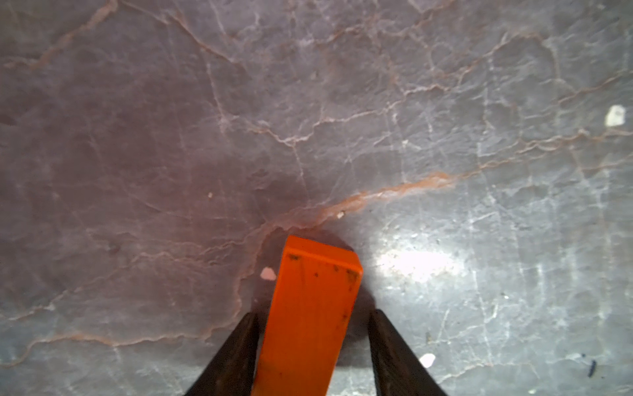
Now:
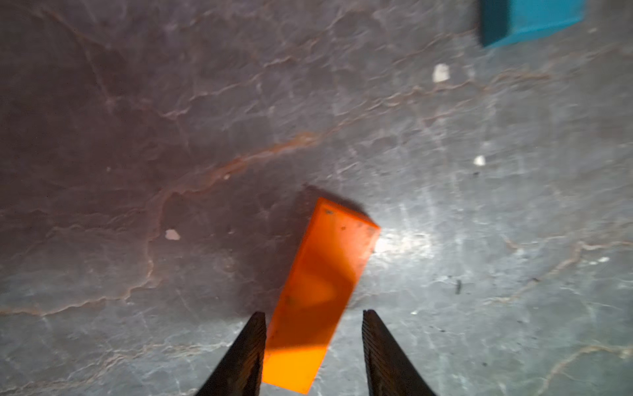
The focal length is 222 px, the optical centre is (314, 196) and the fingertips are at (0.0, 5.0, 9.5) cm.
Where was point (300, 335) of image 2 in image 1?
out of view
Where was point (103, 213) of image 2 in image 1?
[196, 243]
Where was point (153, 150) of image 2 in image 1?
[263, 178]
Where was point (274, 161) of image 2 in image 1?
[397, 202]
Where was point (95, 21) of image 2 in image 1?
[223, 30]
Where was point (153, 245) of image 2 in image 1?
[245, 283]
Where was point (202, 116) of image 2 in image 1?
[324, 145]
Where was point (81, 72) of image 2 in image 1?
[199, 86]
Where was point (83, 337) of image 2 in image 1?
[153, 374]
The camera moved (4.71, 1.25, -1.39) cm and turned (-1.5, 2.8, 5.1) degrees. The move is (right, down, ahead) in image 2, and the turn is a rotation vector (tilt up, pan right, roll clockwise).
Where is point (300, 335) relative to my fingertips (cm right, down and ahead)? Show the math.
Match in image 1: out of view, so can't triangulate
Depth ≈ 10.3 cm
Right of the camera ≈ -0.6 cm
Down from the camera ≈ 6.0 cm
Offset = (right, down, depth) - fingertips = (-0.6, 6.0, 10.3) - (0.0, 5.0, 9.5) = (-0.6, 1.0, 0.8) cm
Is that point where the fingertips would close? maybe
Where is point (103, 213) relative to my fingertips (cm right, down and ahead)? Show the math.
Match in image 1: (196, 243)
Lens distortion: small
Without the rotation = (196, 243) rotated by (1.5, -2.8, -5.1) degrees = (187, 249)
Disparity in x = 187 - 103 = 84 px
Pixels from centre = 187 - 314 = -127 px
Depth = (focal length · move right - pixels from centre · move ahead) / disparity = (222 · 4.71 - (-127) · (-1.39)) / 84 = (1045.62 - 176.53) / 84 = 869.09 / 84 = 10.3 cm
Right of the camera = (x - centre x) · depth / focal length = (103 - 314) · 10.3 / 222 = -9.8 cm
Down from the camera = (y - centre y) · depth / focal length = (213 - 196) · 10.3 / 222 = 0.8 cm
Offset = (right, down, depth) - fingertips = (-9.8, 0.8, 10.3) - (0.0, 5.0, 9.5) = (-9.8, -4.2, 0.8) cm
Is that point where the fingertips would close? no
